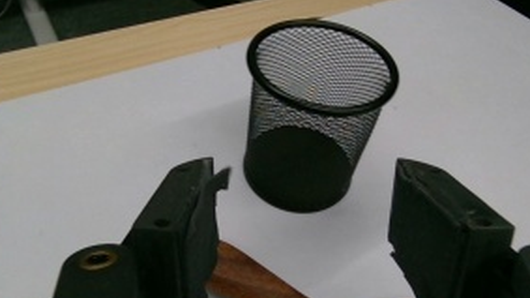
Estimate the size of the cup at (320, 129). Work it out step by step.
Physical size ≈ 12.7 cm
Endpoints: (318, 209), (324, 20)
Size in the image = √((324 - 318)² + (209 - 20)²) = 189 px
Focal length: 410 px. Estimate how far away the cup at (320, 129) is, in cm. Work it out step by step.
Distance = focal length × physical size / size in the image = 410 × 12.7 / 189 = 27.6 cm
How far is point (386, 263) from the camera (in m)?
0.275
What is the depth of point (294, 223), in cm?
28.5
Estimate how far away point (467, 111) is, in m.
0.388
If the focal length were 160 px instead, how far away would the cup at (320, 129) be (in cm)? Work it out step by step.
Distance = focal length × physical size / size in the image = 160 × 12.7 / 189 = 10.8 cm
